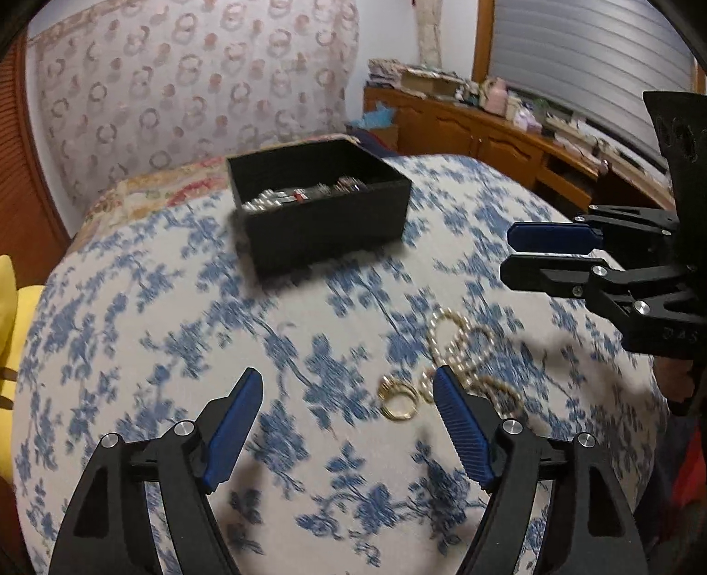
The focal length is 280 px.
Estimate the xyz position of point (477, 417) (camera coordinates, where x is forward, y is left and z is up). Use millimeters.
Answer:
(79, -41, -42)

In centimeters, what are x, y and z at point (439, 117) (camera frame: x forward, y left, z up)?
(141.3, -51.4, 102.2)

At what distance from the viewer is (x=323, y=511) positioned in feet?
0.324

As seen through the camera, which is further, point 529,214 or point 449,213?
point 529,214

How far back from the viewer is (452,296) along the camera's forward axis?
0.650 feet

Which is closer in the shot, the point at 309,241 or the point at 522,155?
the point at 309,241

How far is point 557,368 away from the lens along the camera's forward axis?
0.506ft

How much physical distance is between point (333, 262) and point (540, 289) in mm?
149

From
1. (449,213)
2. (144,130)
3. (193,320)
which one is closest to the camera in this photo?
(193,320)

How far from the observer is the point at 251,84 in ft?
4.789

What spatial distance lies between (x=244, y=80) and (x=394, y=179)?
1.932 meters

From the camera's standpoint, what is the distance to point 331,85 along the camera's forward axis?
171.2 cm

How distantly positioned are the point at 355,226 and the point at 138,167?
6.689 ft

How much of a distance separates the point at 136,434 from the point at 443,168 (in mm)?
459

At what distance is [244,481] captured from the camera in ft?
0.344

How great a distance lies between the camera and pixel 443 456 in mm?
119

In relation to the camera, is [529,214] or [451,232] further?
[529,214]

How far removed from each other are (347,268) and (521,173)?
1.340 meters

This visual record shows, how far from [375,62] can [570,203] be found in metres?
1.767

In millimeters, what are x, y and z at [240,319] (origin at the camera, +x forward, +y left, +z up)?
(175, 74, -21)

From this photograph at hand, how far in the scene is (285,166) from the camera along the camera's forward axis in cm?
26.5

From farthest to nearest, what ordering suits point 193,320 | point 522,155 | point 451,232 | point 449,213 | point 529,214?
point 522,155 → point 529,214 → point 449,213 → point 451,232 → point 193,320

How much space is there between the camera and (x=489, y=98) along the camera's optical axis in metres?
1.256
